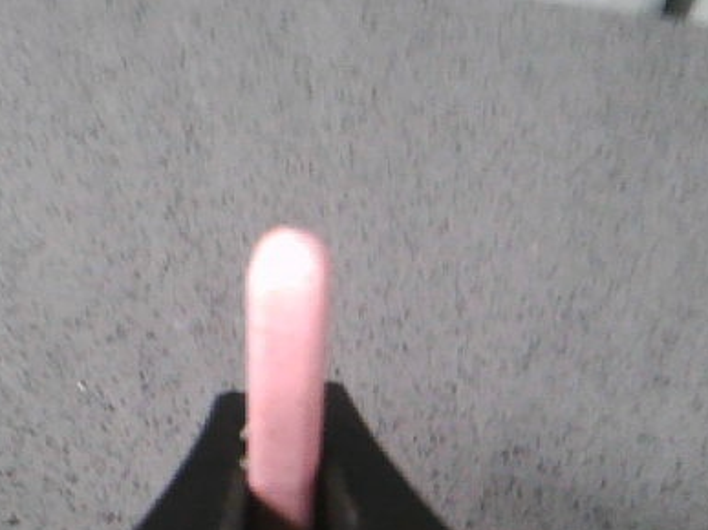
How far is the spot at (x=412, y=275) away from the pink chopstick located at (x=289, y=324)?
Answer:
28.0 centimetres.
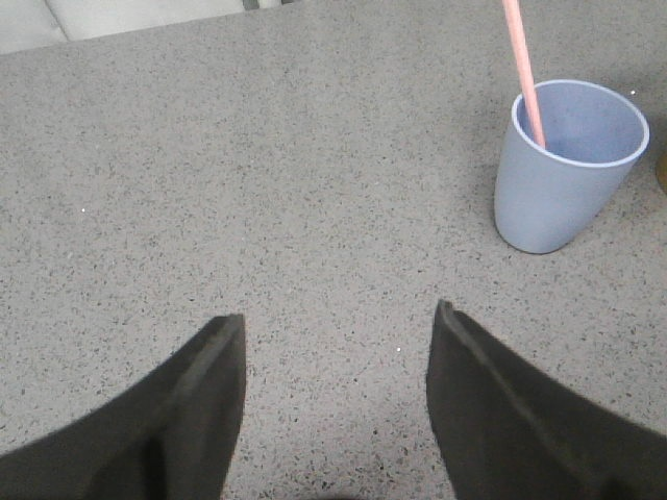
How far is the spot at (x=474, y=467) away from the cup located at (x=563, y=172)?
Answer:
24.0 centimetres.
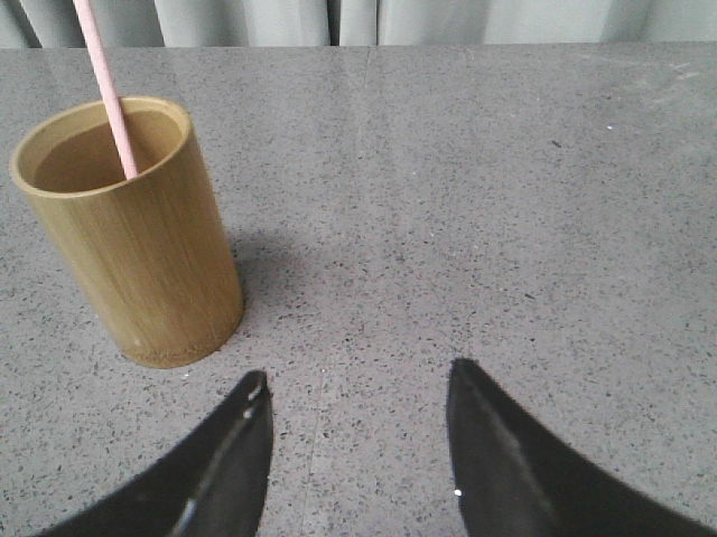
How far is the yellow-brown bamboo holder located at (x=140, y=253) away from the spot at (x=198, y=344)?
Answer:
7.7 centimetres.
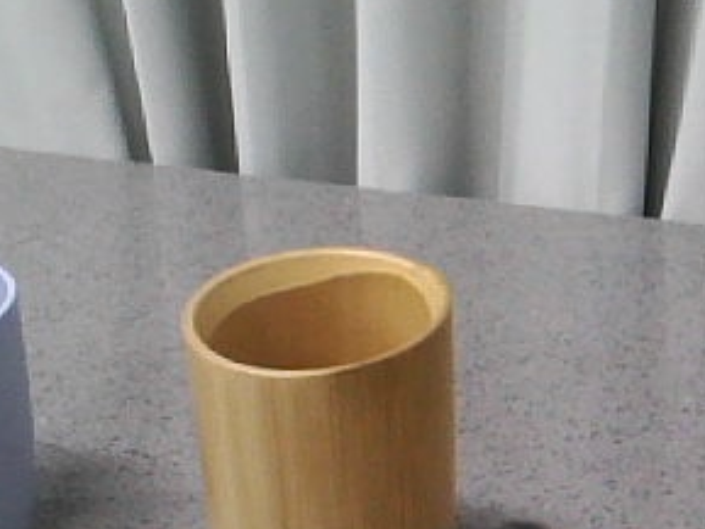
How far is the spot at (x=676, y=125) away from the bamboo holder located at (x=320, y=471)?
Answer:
44.4 centimetres.
